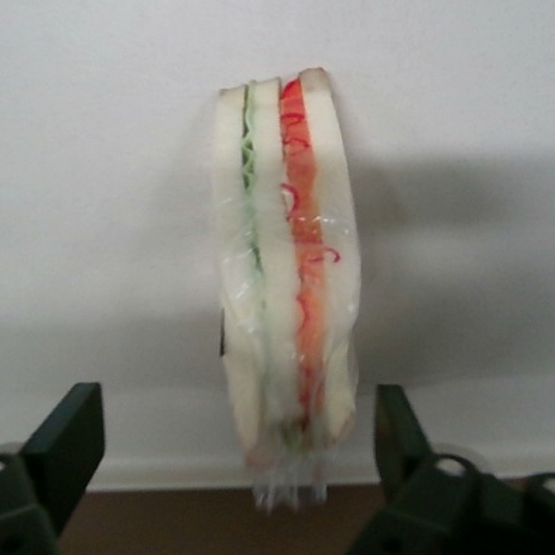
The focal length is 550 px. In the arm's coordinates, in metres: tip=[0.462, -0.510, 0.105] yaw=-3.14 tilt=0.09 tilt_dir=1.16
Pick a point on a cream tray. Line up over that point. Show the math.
Cream tray: pixel (40, 161)
Spot straight below the gripper: (245, 385)
Offset right in the image ≈ -0.101 m
Offset up in the image ≈ 0.057 m
Image right, in the arm's axes = (cos(yaw), sin(yaw)) = (cos(-3.14), sin(-3.14)) = (-1.000, -0.002)
Image up, in the arm's axes = (-sin(yaw), cos(yaw)) = (0.002, -1.000)
Move = offset right × image right + offset up × image up = -0.101 × (-1.000, -0.002) + 0.057 × (0.002, -1.000) = (0.101, -0.057) m
Goal = tip + move = (0.462, -0.510) + (0.101, -0.057) = (0.563, -0.567) m
Distance to move = √(0.101² + (-0.057)²) = 0.116 m
Lined up to begin with (within 0.02 m)? 0.116 ≥ 0.02, so no
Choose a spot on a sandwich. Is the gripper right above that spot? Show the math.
Sandwich: pixel (290, 285)
Spot straight below the gripper: (245, 385)
Offset right in the image ≈ 0.013 m
Offset up in the image ≈ 0.026 m
Image right, in the arm's axes = (cos(yaw), sin(yaw)) = (cos(-3.14), sin(-3.14)) = (-1.000, -0.002)
Image up, in the arm's axes = (-sin(yaw), cos(yaw)) = (0.002, -1.000)
Move = offset right × image right + offset up × image up = 0.013 × (-1.000, -0.002) + 0.026 × (0.002, -1.000) = (-0.013, -0.026) m
Goal = tip + move = (0.462, -0.510) + (-0.013, -0.026) = (0.449, -0.536) m
Distance to move = √((-0.013)² + (-0.026)²) = 0.029 m
Lined up (within 0.02 m)? 0.029 ≥ 0.02, so no
